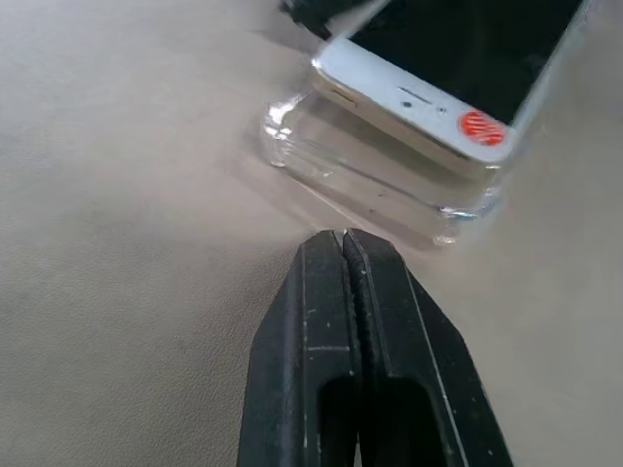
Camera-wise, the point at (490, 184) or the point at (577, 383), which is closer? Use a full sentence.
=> Measured from the camera, the closer of the point at (490, 184) and the point at (577, 383) is the point at (577, 383).
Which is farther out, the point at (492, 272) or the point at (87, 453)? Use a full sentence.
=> Of the point at (492, 272) and the point at (87, 453), the one farther from the camera is the point at (492, 272).
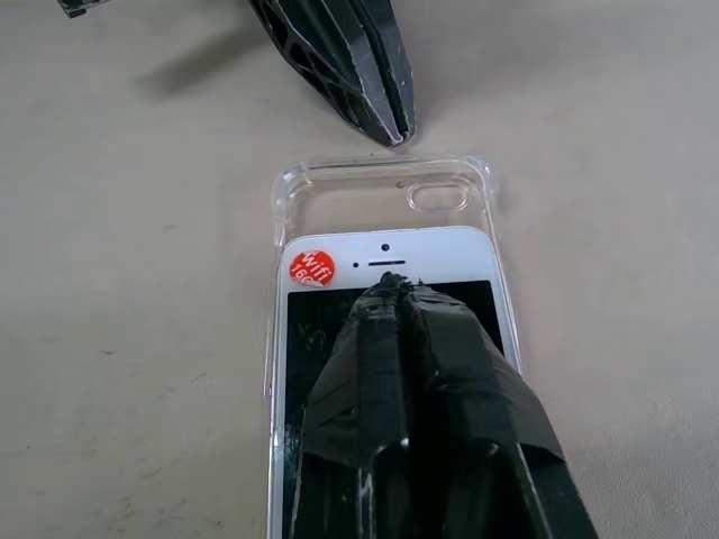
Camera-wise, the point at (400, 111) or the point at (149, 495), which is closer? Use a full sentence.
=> Measured from the camera, the closer of the point at (400, 111) and the point at (149, 495) is the point at (149, 495).
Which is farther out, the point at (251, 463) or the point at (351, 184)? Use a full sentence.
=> Of the point at (251, 463) and the point at (351, 184), the one farther from the camera is the point at (351, 184).
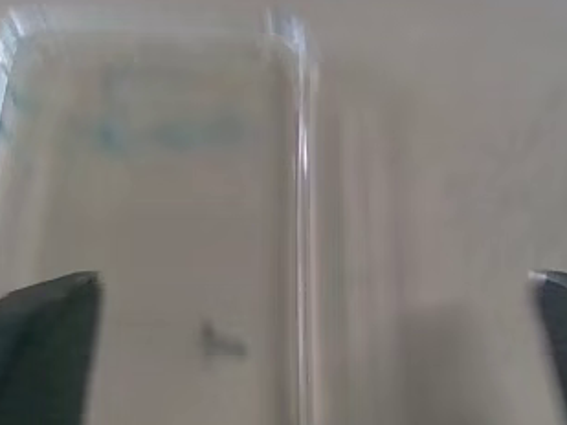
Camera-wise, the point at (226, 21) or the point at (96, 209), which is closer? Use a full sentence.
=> Measured from the camera, the closer of the point at (226, 21) and the point at (96, 209) is the point at (96, 209).
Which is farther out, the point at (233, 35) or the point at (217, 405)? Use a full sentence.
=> Of the point at (233, 35) and the point at (217, 405), the one farther from the camera is the point at (233, 35).
